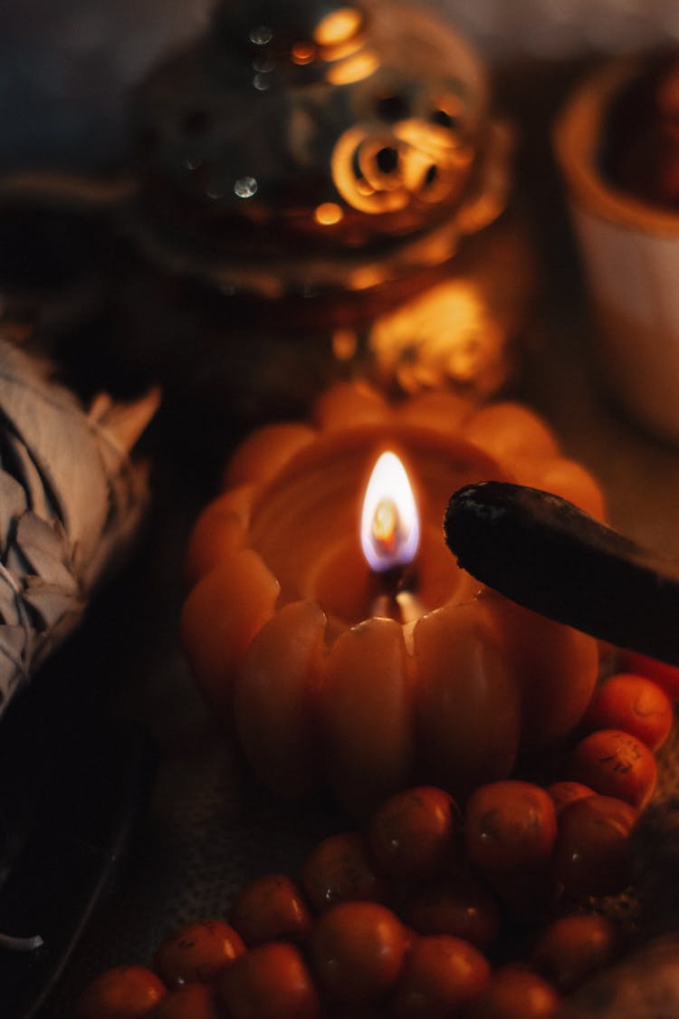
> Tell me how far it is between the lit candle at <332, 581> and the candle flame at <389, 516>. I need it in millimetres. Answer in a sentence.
The lit candle at <332, 581> and the candle flame at <389, 516> are 17 millimeters apart.
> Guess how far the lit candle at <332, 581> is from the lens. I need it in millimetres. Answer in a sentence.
The camera depth at the lit candle at <332, 581> is 296 millimeters.
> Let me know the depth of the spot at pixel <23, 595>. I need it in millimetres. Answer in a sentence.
The estimated depth of the spot at pixel <23, 595> from the camera is 268 millimeters.
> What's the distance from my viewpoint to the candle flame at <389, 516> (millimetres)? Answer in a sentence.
The candle flame at <389, 516> appears at a camera distance of 288 millimeters.
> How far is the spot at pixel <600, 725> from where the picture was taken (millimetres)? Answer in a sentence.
In camera coordinates, the spot at pixel <600, 725> has a depth of 280 millimeters.
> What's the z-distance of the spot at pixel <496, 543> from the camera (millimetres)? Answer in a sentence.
The spot at pixel <496, 543> appears at a camera distance of 253 millimeters.
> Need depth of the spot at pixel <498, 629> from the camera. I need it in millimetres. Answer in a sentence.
The camera is separated from the spot at pixel <498, 629> by 266 millimeters.
